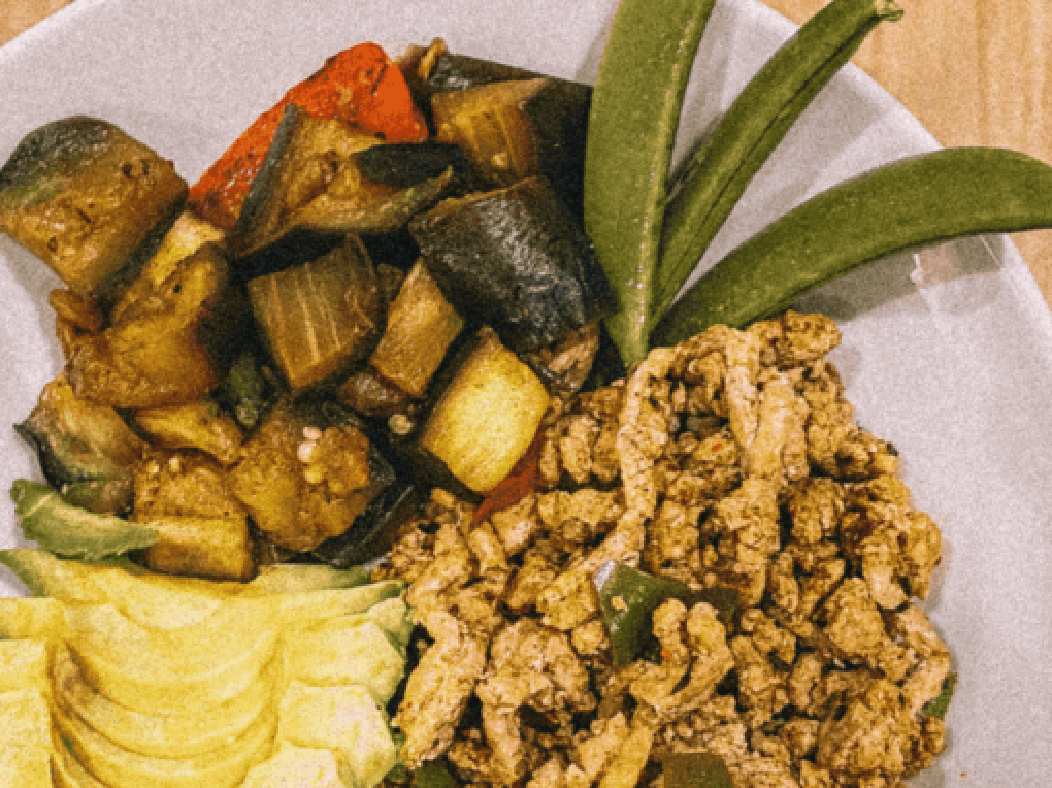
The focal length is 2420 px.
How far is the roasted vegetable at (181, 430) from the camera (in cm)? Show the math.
Edge pixels: (133, 413), (243, 446)
Physical size ≈ 2.2 cm
Size in the image = √((243 − 133)² + (446 − 413)²) = 115 px
Distance from the camera = focal length × physical size ÷ size in the image = 2420 × 2.2 ÷ 115 = 46.3 cm
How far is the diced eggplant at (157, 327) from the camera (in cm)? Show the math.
Edge pixels: (78, 395), (243, 292)
Physical size ≈ 3.7 cm
Size in the image = √((243 − 78)² + (395 − 292)²) = 195 px
Distance from the camera = focal length × physical size ÷ size in the image = 2420 × 3.7 ÷ 195 = 45.9 cm
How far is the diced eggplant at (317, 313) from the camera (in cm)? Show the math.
Edge pixels: (261, 338), (379, 283)
Physical size ≈ 2.5 cm
Size in the image = √((379 − 261)² + (338 − 283)²) = 130 px
Distance from the camera = focal length × physical size ÷ size in the image = 2420 × 2.5 ÷ 130 = 46.5 cm
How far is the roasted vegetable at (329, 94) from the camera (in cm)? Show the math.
Edge pixels: (188, 193), (410, 89)
Physical size ≈ 4.8 cm
Size in the image = √((410 − 188)² + (193 − 89)²) = 245 px
Distance from the camera = focal length × physical size ÷ size in the image = 2420 × 4.8 ÷ 245 = 47.4 cm
